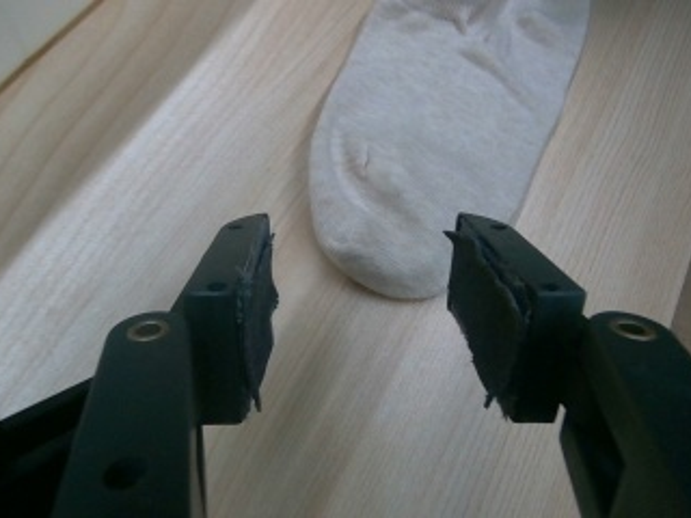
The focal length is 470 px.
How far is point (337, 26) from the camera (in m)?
0.19
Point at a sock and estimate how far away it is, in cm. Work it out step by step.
Position in the image: (443, 106)
Edges: (336, 83), (532, 167)
Span in pixels = sqrt((532 - 336)^2 + (167 - 83)^2) = 213 px
Real span: about 8.3 cm
Depth = focal length * real span / span in pixels = 470 * 8.3 / 213 = 18.3 cm
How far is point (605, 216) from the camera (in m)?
0.18
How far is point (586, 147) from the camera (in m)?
0.19
